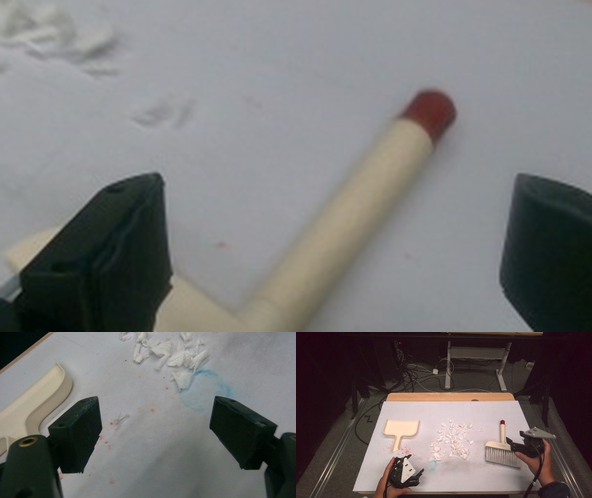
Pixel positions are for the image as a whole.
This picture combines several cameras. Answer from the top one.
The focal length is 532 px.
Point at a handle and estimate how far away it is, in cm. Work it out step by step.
Pixel: (352, 220)
Edges: (332, 199), (375, 231)
Apparent span = sqrt((375 - 332)^2 + (231 - 199)^2) = 54 px
Real span: about 2.2 cm
Depth = focal length * real span / apparent span = 532 * 2.2 / 54 = 21.7 cm
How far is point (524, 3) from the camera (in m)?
0.34
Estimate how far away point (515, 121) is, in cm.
27.0
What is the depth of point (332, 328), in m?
0.19
